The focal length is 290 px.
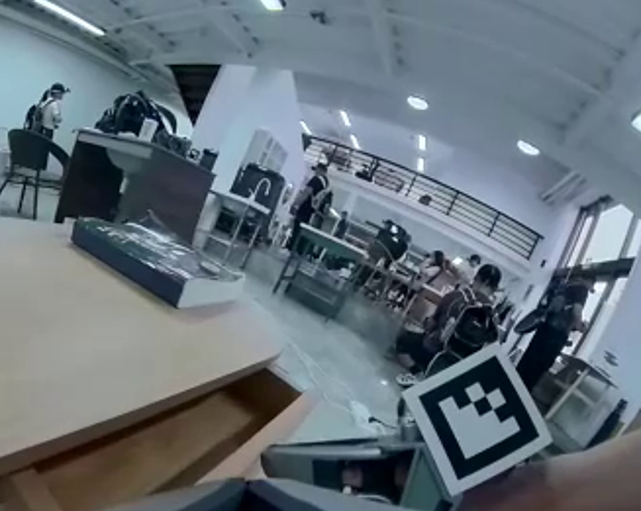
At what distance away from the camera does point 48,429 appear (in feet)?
0.30

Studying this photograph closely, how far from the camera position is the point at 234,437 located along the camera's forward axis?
0.975 feet

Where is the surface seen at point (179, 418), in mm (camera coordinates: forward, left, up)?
(276, 158, -184)

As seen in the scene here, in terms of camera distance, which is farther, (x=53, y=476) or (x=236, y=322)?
(x=236, y=322)

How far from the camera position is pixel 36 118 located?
290.7 cm

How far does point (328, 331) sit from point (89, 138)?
2.30 m

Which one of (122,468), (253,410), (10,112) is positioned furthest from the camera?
(10,112)

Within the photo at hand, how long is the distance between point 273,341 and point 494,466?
0.32m

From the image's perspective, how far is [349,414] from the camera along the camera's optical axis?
4.182ft

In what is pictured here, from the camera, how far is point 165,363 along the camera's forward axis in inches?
8.39

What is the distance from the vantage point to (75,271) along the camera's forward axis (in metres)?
0.29

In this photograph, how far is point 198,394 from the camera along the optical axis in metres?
0.21

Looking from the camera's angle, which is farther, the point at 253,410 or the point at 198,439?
the point at 253,410

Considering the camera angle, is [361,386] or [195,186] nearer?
[195,186]

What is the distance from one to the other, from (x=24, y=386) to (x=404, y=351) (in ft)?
10.01

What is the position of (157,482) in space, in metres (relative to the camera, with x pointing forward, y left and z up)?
(0.182, 0.138, -0.199)

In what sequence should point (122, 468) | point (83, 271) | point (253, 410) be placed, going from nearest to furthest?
1. point (122, 468)
2. point (83, 271)
3. point (253, 410)

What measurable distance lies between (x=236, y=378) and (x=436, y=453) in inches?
7.90

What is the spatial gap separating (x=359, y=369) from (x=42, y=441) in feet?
6.93

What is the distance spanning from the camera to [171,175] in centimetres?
133.6

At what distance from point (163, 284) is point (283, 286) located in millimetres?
3119

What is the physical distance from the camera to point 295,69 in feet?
12.11

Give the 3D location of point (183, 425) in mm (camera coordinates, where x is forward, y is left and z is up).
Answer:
(269, 150, -189)
